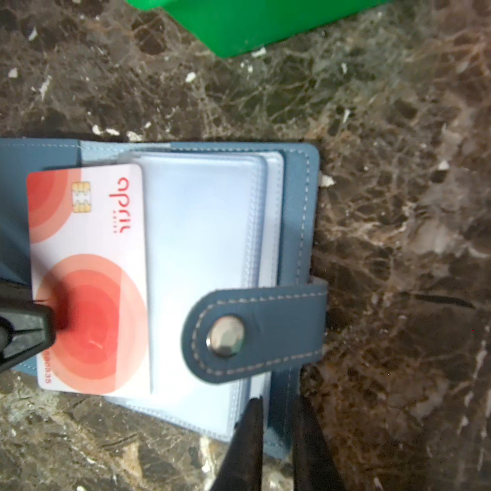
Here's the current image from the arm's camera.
sideways and up-down TCP shift to the card holder at x=276, y=311: right by 0.0 cm; up by 3.7 cm
